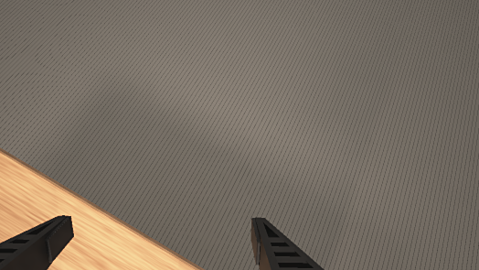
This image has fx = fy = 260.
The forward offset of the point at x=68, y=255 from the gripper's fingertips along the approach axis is 0.14 m.
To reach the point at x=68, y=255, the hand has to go left.
